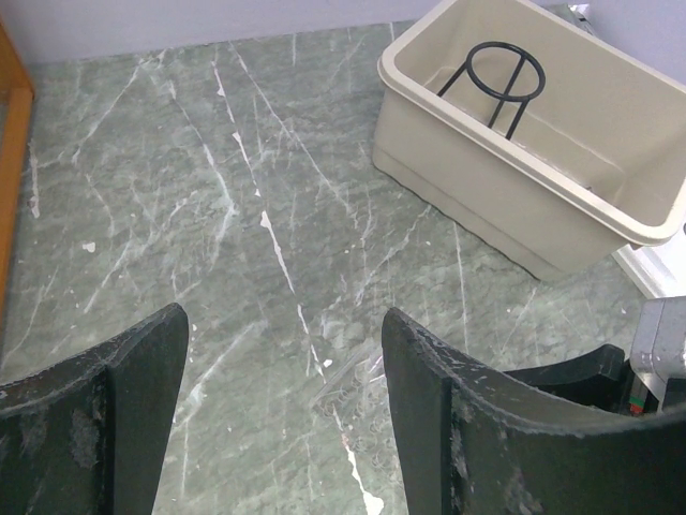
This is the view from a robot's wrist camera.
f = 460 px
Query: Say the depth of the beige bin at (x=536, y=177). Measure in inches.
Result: 15.8 in.
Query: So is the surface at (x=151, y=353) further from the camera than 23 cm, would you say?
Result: No.
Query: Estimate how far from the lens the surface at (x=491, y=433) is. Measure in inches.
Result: 2.6 in.
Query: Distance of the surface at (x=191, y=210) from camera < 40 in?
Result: Yes.
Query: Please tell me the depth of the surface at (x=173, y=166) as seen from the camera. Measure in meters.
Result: 0.498 m.
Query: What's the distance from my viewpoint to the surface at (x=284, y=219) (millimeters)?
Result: 495 mm.
